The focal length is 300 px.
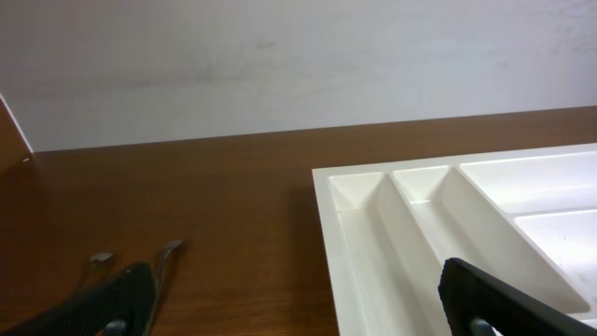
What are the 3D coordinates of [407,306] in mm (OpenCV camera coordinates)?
(96, 123, 269)

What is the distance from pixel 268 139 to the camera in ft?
1.937

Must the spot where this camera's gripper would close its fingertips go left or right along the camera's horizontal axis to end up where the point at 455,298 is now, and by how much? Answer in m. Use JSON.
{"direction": "right", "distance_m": 0.046}

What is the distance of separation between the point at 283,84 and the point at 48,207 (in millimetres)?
426

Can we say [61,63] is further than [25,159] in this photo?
No

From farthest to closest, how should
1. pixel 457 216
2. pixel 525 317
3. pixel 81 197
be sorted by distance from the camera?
pixel 81 197 > pixel 457 216 > pixel 525 317

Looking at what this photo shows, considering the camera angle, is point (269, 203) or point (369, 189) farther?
point (269, 203)

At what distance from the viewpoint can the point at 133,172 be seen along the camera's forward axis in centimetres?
51.8

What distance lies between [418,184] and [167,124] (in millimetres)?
489

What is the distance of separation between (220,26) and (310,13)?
15.8cm

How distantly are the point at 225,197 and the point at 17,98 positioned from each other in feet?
1.628

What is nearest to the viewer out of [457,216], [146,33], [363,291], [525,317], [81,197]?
[525,317]

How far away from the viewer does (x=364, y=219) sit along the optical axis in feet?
1.218

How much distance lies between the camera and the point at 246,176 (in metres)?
0.477

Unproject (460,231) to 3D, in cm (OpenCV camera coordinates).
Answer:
(18.1, 7.0, 33.9)

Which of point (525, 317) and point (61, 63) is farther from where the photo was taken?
point (61, 63)

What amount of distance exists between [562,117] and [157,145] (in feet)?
2.625

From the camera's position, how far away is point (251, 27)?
0.531 m

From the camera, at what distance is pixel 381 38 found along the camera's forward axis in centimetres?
54.6

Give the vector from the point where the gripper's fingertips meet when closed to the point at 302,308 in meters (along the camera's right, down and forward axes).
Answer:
(0.004, 0.092, 0.176)

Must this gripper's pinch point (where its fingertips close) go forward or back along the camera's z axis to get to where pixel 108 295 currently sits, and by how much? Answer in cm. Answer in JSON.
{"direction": "back", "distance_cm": 2.2}

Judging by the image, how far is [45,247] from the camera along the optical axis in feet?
1.205

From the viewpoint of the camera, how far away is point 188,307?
280 millimetres

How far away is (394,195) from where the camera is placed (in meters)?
0.352

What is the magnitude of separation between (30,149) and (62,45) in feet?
0.805

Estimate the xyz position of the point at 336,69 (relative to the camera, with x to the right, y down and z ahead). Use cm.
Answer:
(6.9, -18.6, 56.9)

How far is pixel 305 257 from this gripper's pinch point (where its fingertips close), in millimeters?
237
